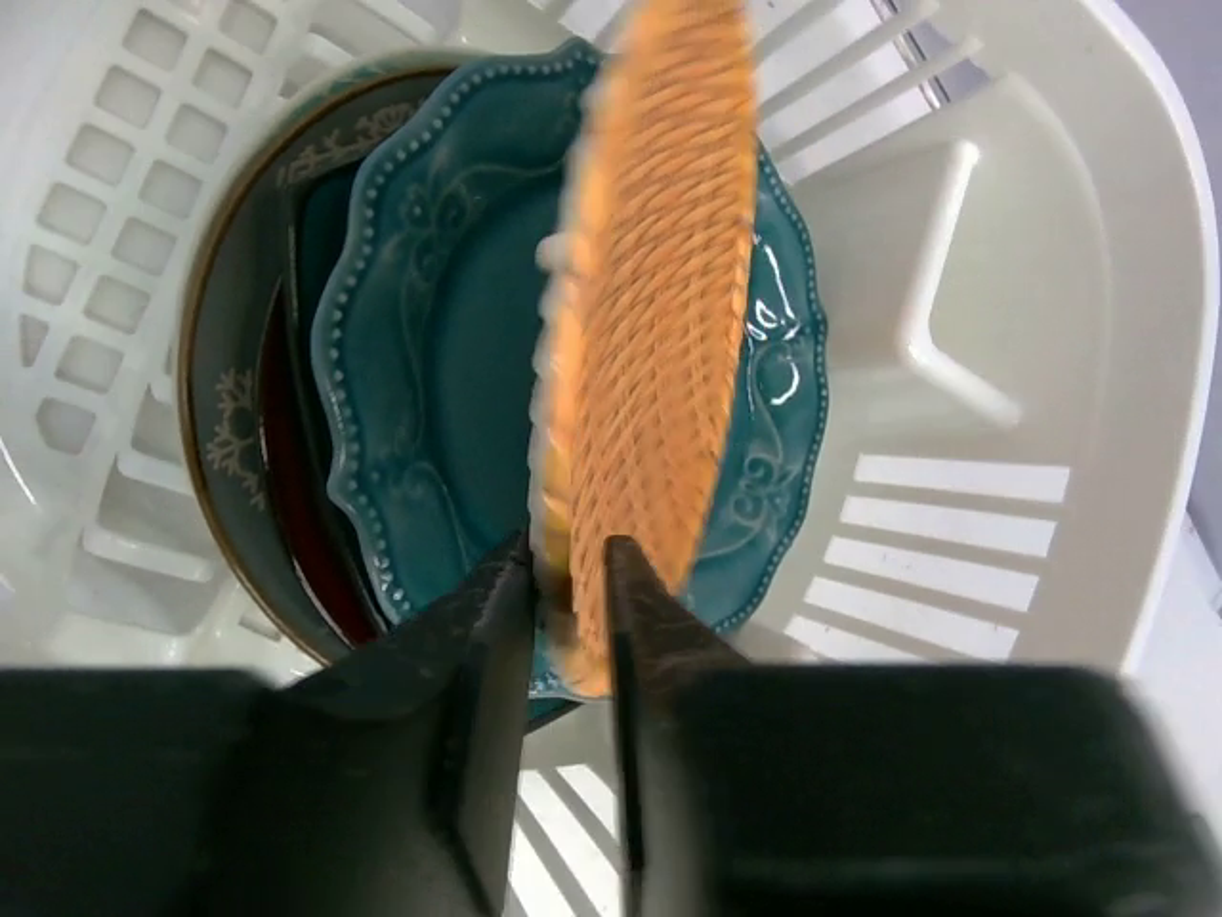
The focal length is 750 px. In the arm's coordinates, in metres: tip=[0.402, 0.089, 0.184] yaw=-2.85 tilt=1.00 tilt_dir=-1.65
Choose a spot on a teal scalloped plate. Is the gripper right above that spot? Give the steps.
Teal scalloped plate: pixel (426, 323)
Going straight down, the gripper lands at: (462, 530)
Gap right in the picture ≈ -0.010 m
Gap up in the picture ≈ 0.056 m
Picture right, in the arm's axes = (cos(yaw), sin(yaw)) = (cos(-2.85), sin(-2.85)) = (-0.958, -0.287)
Picture up, in the arm's axes = (-sin(yaw), cos(yaw)) = (0.287, -0.958)
Move = gap right × picture right + gap up × picture up = -0.010 × (-0.958, -0.287) + 0.056 × (0.287, -0.958) = (0.026, -0.051) m
Target = tip + move = (0.402, 0.089) + (0.026, -0.051) = (0.428, 0.038) m
Length of the move = √(0.026² + (-0.051)²) = 0.057 m
Lined up (within 0.02 m)? 0.057 ≥ 0.02, so no
